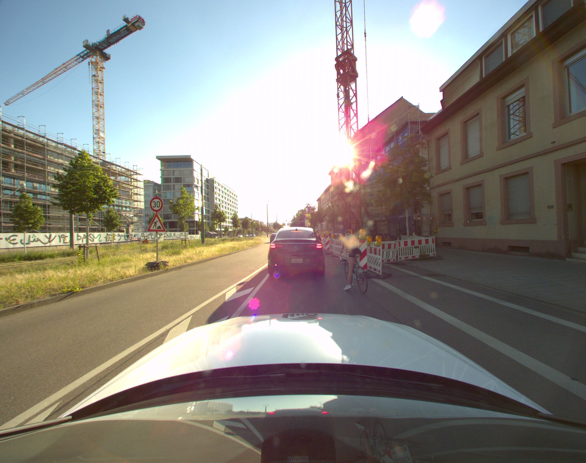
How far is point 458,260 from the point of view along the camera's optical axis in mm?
9709

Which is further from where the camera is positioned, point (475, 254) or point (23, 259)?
point (23, 259)

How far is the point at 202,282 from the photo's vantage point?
6827 millimetres

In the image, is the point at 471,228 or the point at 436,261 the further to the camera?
the point at 471,228

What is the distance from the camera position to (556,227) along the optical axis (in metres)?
8.38

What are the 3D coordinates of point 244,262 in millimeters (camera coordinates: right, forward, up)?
(-2639, 11098, -1627)

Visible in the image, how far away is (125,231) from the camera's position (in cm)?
5264

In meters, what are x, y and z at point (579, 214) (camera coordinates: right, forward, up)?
(10.56, 8.19, 0.58)

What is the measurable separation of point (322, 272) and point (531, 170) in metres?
9.84

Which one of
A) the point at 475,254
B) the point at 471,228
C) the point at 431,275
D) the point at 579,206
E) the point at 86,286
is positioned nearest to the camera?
the point at 86,286

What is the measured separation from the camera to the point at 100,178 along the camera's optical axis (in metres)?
10.9

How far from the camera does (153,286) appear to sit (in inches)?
250

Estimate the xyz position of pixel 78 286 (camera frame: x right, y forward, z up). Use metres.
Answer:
(-5.77, 5.77, -1.46)

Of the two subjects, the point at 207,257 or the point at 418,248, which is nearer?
the point at 418,248

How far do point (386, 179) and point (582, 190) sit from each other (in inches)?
275

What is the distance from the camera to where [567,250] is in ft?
26.8

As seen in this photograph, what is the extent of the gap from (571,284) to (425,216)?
11.5 m

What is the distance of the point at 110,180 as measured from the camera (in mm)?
11359

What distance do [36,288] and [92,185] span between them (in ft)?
25.5

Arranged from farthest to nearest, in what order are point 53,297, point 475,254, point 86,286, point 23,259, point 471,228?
point 23,259 > point 471,228 > point 475,254 > point 86,286 > point 53,297

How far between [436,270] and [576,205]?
18.6ft

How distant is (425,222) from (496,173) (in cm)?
610

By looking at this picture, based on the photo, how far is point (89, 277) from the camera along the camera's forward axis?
679cm
